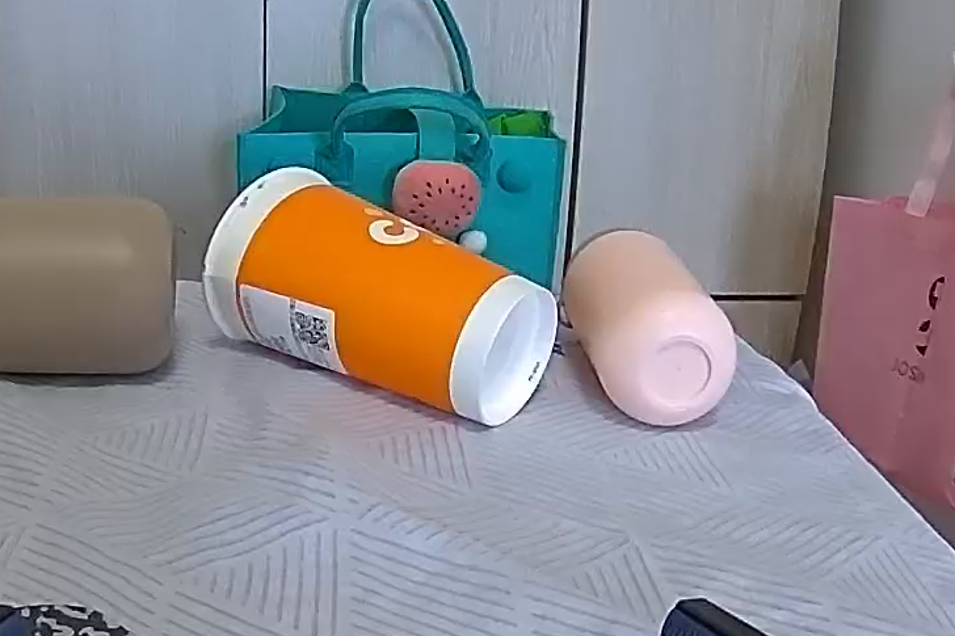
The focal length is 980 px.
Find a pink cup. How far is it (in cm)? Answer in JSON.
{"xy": [660, 344], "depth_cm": 37.7}
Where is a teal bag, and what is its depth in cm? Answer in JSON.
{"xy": [514, 201], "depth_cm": 87.8}
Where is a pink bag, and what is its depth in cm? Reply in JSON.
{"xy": [937, 297], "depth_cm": 82.6}
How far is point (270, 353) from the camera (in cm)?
45.2
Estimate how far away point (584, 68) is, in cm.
105.0
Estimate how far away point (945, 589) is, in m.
0.282
